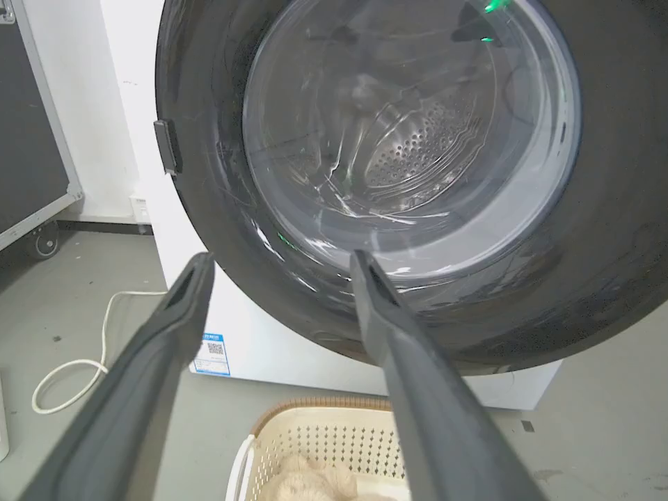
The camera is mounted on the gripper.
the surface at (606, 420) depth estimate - 0.633 metres.
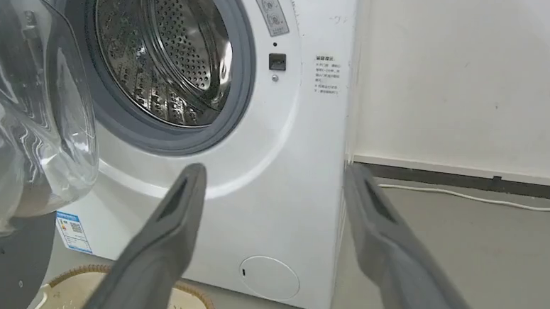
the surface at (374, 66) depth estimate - 0.924 metres.
